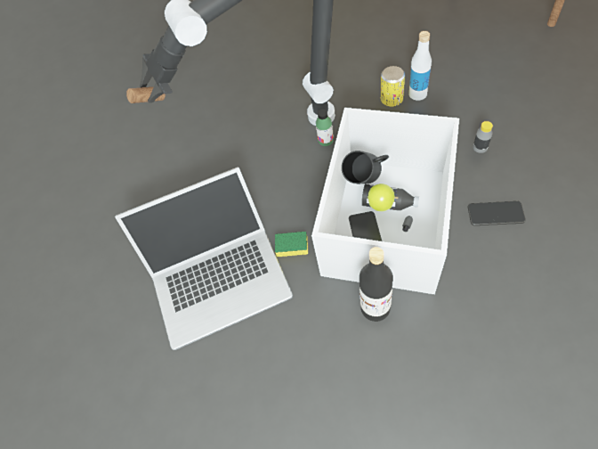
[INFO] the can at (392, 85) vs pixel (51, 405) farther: the can at (392, 85)
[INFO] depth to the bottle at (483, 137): 1.3 m
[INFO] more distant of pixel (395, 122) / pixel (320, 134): pixel (320, 134)
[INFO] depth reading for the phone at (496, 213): 1.3 m
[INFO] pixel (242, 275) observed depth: 1.3 m
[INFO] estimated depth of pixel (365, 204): 1.3 m
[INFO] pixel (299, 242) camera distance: 1.3 m
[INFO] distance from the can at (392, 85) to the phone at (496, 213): 0.5 m
